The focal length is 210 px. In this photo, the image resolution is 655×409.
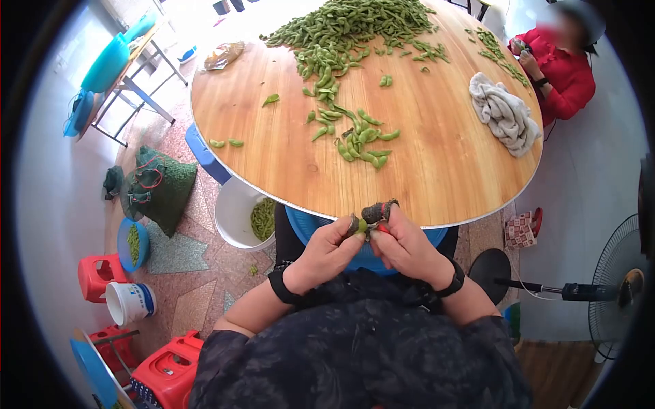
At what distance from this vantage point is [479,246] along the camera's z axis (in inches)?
40.50

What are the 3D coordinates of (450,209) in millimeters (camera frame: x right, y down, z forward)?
(203, 5, 332)

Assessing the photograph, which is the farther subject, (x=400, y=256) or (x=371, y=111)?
(x=371, y=111)

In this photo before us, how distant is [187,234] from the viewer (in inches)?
44.13

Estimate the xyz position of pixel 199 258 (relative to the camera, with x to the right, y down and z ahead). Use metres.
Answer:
(-0.853, 0.320, 1.078)

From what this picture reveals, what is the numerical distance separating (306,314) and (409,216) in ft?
0.726

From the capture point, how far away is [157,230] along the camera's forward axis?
112.0 centimetres

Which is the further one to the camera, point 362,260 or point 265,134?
point 362,260

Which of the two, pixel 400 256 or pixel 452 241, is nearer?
pixel 400 256

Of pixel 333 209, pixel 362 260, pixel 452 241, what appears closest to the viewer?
pixel 333 209

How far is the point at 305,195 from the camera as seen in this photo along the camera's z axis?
344mm

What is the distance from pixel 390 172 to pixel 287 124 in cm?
21.2

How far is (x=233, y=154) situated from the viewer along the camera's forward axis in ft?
1.193

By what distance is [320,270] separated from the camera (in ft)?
0.870

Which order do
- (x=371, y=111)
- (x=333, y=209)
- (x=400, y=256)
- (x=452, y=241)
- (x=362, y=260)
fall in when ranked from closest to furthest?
(x=400, y=256), (x=333, y=209), (x=371, y=111), (x=362, y=260), (x=452, y=241)

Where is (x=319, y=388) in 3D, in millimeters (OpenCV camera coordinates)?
(-16, 179, 148)

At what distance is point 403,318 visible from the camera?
230 millimetres

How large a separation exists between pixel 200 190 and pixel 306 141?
114.3 cm

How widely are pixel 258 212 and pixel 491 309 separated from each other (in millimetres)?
1075

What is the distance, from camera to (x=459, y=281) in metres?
0.259

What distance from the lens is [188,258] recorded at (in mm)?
1077

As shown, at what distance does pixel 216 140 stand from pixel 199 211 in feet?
3.290

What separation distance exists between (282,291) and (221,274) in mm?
1008
